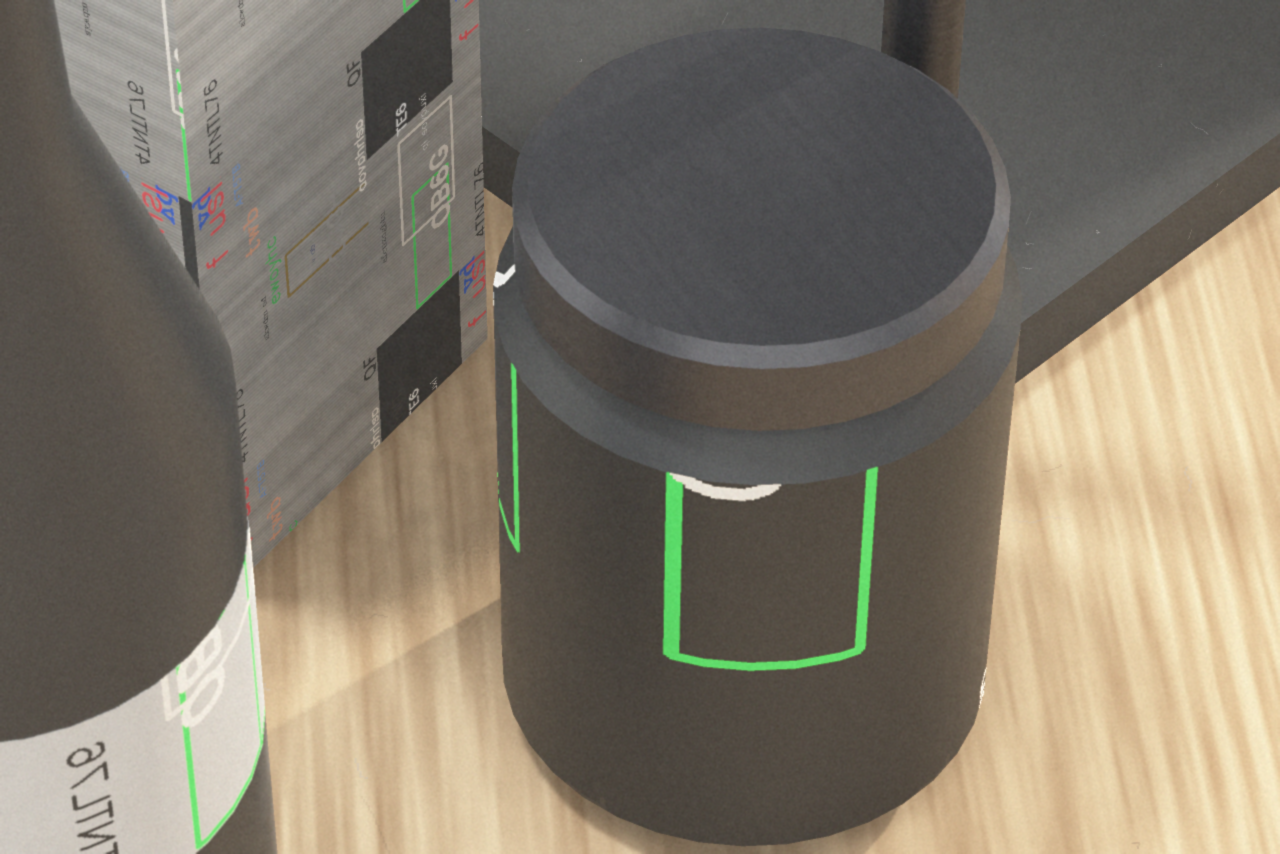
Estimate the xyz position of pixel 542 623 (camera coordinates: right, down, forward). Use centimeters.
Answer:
(-1.3, 2.7, 57.6)

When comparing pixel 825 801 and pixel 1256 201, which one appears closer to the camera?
pixel 825 801

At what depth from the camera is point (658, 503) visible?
541 mm

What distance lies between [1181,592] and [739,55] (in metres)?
0.120

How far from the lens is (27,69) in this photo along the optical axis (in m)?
0.418

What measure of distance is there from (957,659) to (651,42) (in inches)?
6.01

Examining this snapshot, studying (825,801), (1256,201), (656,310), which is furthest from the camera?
(1256,201)

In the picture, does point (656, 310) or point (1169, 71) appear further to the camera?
point (1169, 71)

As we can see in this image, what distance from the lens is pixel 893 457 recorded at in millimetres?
537

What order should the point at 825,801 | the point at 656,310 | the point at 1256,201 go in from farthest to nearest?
the point at 1256,201 > the point at 825,801 > the point at 656,310

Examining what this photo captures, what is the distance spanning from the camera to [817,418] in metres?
0.531

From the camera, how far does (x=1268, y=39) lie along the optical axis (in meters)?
0.695

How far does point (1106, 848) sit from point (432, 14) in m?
0.151

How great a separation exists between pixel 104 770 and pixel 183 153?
0.122 meters

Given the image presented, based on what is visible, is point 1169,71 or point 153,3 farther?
point 1169,71

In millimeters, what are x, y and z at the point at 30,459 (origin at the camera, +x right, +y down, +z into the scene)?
(-63, 3, 436)

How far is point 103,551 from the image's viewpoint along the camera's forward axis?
0.444m

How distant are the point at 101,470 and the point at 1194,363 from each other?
0.263 metres

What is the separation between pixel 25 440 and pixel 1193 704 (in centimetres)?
23.2

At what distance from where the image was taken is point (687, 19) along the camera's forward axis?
69.7 centimetres

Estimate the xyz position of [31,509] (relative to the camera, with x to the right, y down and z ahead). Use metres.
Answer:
(-0.063, 0.009, 0.438)

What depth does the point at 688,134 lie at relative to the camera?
1.805ft

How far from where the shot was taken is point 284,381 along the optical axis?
613 millimetres
